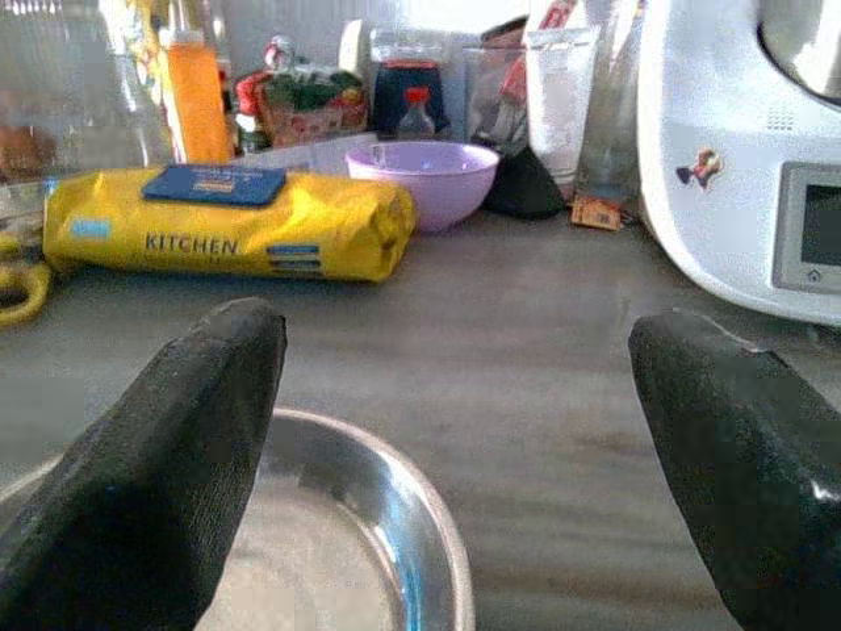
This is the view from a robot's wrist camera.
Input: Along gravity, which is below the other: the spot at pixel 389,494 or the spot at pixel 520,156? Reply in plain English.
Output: The one that's lower is the spot at pixel 389,494.
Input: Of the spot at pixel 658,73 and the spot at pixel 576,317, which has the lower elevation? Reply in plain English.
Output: The one that's lower is the spot at pixel 576,317.
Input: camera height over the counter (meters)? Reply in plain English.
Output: The camera is 0.169 m above the counter.
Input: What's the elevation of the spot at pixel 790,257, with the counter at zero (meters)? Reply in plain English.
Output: Relative to the counter, the height of the spot at pixel 790,257 is 0.048 m.
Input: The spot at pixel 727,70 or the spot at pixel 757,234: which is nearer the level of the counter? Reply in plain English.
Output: The one that's lower is the spot at pixel 757,234.
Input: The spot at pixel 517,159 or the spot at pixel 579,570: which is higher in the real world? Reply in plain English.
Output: Of the spot at pixel 517,159 and the spot at pixel 579,570, the spot at pixel 517,159 is higher.
